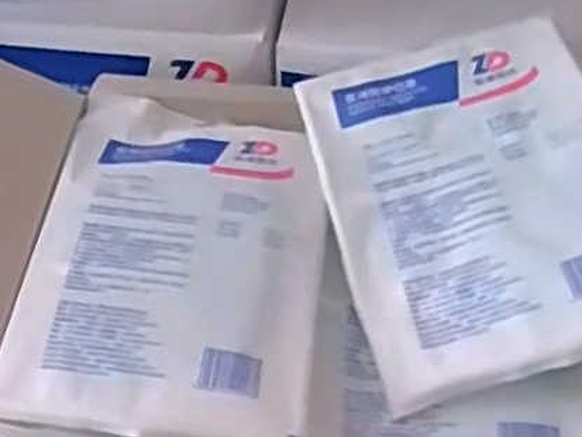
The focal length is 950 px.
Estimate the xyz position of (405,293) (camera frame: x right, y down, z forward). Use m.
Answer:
(0.048, 0.032, 0.418)

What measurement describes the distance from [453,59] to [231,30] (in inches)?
4.67

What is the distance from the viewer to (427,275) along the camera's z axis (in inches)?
16.50

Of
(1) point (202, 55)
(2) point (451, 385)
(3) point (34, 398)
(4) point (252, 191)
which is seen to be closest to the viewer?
(3) point (34, 398)

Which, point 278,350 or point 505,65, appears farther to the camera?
point 505,65

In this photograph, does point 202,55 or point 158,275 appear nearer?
point 158,275

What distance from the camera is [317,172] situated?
45.4 cm

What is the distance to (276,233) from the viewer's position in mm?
424

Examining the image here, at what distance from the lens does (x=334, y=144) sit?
0.46m

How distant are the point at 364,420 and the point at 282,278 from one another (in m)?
0.07

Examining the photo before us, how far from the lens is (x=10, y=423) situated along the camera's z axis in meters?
0.36

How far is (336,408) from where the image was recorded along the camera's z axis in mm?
408

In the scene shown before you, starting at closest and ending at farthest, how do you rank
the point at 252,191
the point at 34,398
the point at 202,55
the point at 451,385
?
1. the point at 34,398
2. the point at 451,385
3. the point at 252,191
4. the point at 202,55

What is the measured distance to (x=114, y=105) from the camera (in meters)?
0.48

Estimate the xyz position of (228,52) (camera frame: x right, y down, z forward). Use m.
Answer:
(-0.035, -0.093, 0.527)

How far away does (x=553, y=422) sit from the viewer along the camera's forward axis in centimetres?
40.3

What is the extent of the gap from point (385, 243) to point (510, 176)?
62 millimetres

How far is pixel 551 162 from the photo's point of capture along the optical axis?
0.43 metres

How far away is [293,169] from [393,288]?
7.6cm

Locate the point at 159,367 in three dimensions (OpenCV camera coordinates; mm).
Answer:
(-52, 59, 373)

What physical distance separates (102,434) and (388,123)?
8.03 inches

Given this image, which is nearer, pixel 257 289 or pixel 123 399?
pixel 123 399

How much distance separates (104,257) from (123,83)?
132mm
